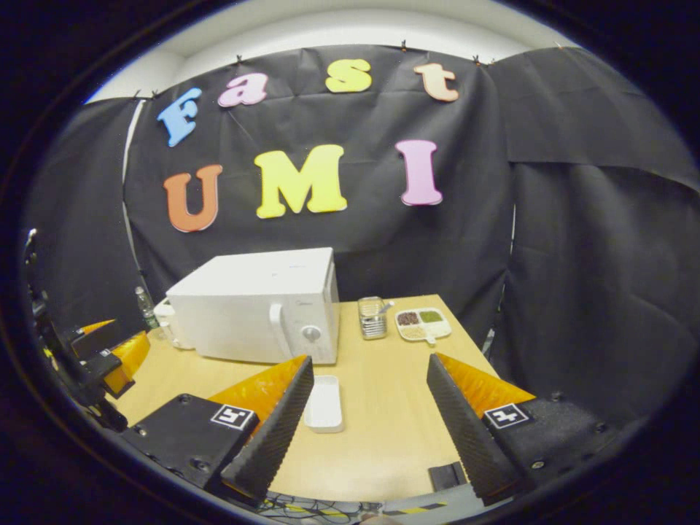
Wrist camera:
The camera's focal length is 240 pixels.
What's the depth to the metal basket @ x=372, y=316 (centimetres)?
Approx. 66.3 centimetres
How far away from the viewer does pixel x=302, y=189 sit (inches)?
Approx. 34.4 inches
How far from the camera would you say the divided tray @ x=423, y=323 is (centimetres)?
Approx. 71.5 centimetres
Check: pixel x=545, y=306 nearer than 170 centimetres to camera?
Yes
